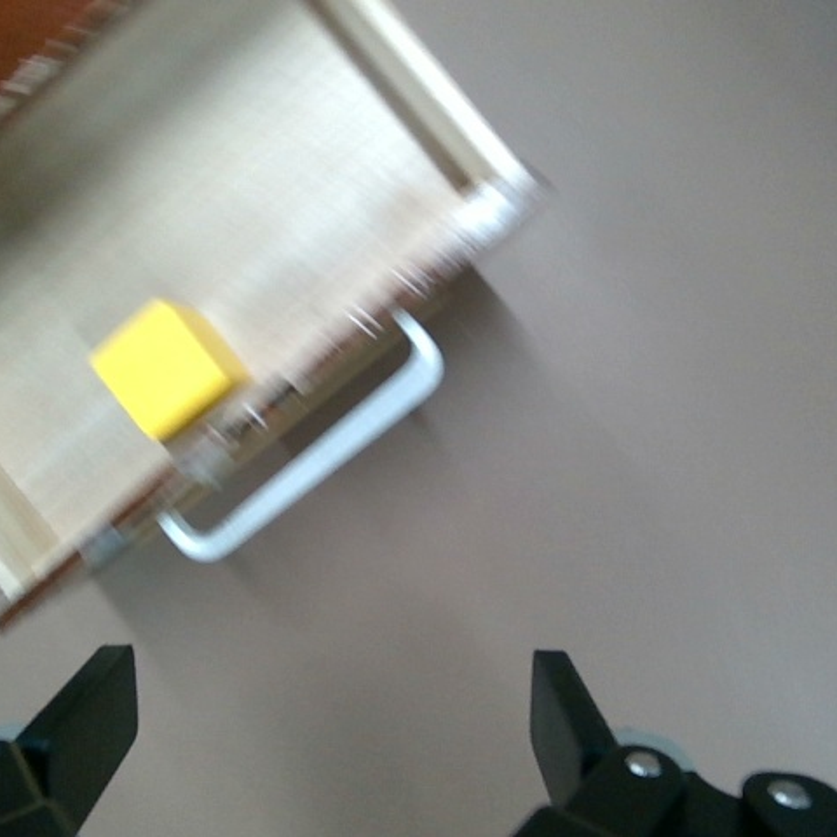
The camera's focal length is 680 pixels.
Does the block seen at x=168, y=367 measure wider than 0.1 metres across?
No.
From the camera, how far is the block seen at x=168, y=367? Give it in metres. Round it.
It's roughly 0.31 metres from the lens.
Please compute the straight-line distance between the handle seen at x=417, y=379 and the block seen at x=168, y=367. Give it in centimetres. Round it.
Roughly 12 centimetres.
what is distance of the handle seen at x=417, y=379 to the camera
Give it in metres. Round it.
Estimated at 0.33 metres.
